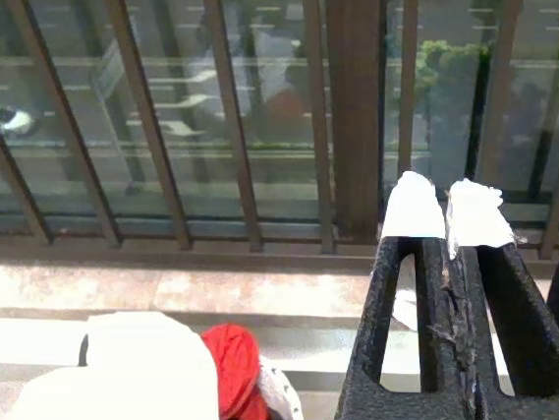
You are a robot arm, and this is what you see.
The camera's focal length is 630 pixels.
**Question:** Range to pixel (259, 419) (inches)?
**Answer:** Roughly 38.9 inches.

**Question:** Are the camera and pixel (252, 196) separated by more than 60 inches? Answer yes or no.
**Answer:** No

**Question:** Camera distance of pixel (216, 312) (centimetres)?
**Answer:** Around 114.2 centimetres.

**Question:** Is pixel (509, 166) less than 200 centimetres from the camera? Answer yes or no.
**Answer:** Yes

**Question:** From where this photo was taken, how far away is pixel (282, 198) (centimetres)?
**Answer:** About 111.8 centimetres from the camera.

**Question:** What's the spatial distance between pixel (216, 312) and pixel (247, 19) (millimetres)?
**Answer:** Somewhere around 510 millimetres.

